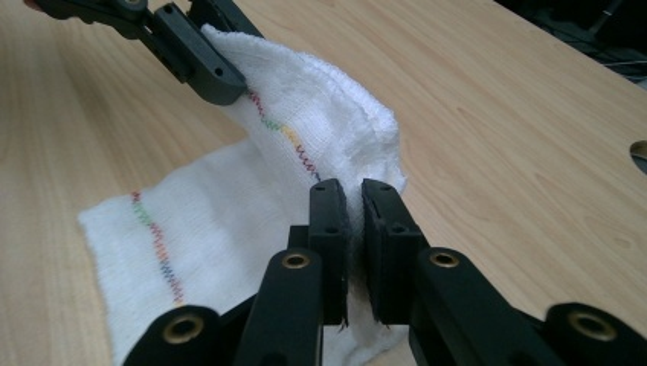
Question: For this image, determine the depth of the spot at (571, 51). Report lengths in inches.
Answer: 13.0 inches.

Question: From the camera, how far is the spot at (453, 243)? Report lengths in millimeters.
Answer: 193 millimeters.

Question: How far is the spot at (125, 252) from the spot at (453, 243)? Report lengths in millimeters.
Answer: 181 millimeters.

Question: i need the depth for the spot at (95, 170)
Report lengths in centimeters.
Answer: 19.9 centimeters.

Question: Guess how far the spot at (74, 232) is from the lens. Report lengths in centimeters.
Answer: 17.5 centimeters.

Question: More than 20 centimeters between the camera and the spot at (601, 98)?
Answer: Yes.

